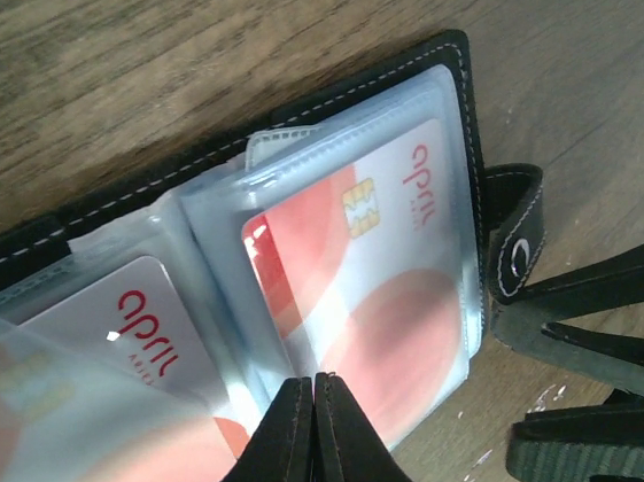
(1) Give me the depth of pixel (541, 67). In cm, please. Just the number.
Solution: 13.7
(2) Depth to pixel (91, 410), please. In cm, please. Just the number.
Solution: 7.8
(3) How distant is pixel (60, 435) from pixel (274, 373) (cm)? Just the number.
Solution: 4.1
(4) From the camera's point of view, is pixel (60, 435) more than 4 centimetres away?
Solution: yep
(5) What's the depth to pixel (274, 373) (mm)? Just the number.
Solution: 95
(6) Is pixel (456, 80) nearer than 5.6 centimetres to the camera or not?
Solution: nope
